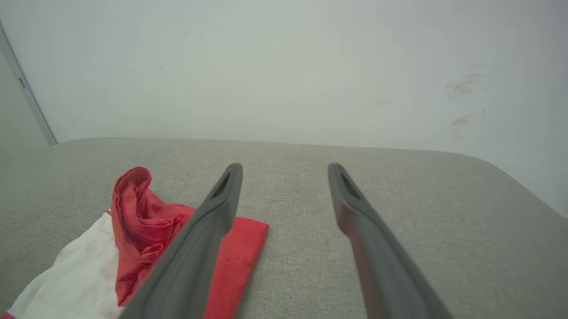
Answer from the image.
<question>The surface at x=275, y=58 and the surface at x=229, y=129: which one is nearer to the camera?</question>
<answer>The surface at x=275, y=58.</answer>
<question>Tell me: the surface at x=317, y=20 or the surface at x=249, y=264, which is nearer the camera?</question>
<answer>The surface at x=249, y=264.</answer>
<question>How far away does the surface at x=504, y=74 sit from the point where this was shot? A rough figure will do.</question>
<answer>0.50 m.</answer>
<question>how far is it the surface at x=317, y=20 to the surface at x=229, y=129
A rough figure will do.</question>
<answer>0.40 m.</answer>
